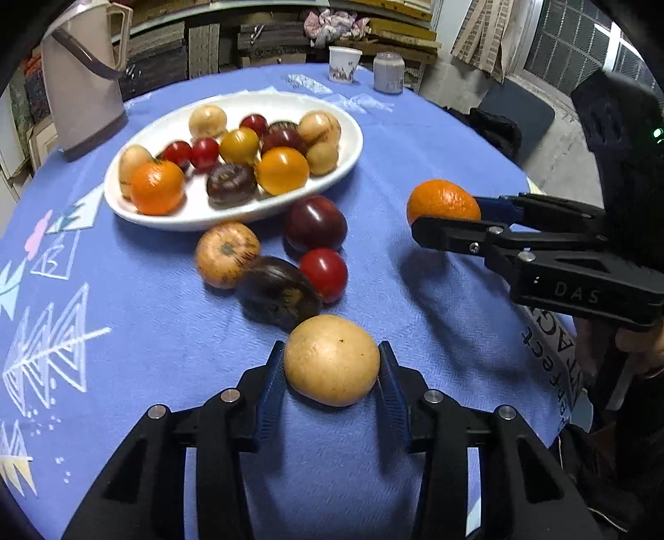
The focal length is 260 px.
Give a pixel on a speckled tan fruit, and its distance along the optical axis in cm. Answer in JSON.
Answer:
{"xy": [227, 254], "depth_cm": 13.3}

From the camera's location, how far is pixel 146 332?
12.7 centimetres

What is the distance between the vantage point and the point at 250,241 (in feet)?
0.46

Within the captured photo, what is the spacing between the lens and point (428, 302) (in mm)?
163

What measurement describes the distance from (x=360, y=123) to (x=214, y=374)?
0.34 metres

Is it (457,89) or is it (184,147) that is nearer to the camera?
(184,147)

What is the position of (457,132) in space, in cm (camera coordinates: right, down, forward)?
(21.5, -26.0, 34.9)

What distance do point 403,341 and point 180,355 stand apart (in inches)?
5.20

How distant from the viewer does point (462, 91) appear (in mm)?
1139

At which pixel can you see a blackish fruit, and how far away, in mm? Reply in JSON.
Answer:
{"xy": [279, 293], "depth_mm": 113}

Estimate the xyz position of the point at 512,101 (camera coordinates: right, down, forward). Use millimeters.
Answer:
(936, -943, 824)

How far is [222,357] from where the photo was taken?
12.8 centimetres

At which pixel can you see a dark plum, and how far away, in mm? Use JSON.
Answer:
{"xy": [315, 223], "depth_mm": 145}

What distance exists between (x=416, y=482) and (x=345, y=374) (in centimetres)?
7.9

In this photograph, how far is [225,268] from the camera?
131 millimetres

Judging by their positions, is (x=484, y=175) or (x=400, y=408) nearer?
(x=400, y=408)

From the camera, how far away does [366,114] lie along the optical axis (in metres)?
0.33

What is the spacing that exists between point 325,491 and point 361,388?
0.06 meters

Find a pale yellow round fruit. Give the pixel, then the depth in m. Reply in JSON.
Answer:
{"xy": [332, 359], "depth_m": 0.099}

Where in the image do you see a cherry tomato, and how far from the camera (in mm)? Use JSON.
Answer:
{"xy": [323, 274], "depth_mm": 134}

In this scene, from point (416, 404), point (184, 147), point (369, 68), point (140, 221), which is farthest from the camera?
point (369, 68)

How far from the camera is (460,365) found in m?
0.14
